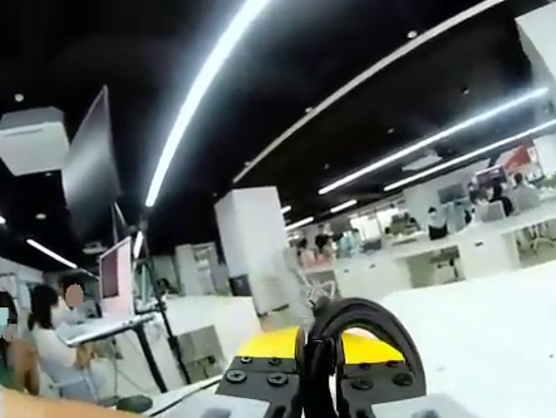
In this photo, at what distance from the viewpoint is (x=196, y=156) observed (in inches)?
154.42

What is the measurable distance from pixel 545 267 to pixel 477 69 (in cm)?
304.3

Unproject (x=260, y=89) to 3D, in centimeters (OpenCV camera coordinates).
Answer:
(-23.3, -133.0, 276.9)

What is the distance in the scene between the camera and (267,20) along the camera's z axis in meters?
1.877

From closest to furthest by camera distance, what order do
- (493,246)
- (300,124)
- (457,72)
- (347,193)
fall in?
(493,246), (457,72), (300,124), (347,193)

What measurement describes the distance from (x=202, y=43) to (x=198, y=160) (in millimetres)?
2236

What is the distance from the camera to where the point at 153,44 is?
184.9 cm

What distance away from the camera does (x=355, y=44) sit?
219.0 cm

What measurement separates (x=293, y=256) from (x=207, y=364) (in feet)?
7.163

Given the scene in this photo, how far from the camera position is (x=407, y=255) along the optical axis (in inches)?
95.59

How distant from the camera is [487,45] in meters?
1.818

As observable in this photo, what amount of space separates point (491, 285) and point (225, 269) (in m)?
4.904

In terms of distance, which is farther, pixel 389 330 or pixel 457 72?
pixel 457 72

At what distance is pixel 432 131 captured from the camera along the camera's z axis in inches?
147.29

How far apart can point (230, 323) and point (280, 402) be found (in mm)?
2180

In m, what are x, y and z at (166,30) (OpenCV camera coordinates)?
(-1.020, -1.499, 1.745)

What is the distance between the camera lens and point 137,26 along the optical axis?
63.21 inches

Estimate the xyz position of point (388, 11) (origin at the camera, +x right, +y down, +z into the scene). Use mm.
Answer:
(892, -1792, 1738)

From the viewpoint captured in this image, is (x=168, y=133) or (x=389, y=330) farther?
(x=168, y=133)

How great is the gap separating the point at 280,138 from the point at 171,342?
2.932 m

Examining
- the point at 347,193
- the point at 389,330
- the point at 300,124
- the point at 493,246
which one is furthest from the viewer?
the point at 347,193

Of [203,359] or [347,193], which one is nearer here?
[203,359]

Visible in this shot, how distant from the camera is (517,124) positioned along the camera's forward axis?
3.036m
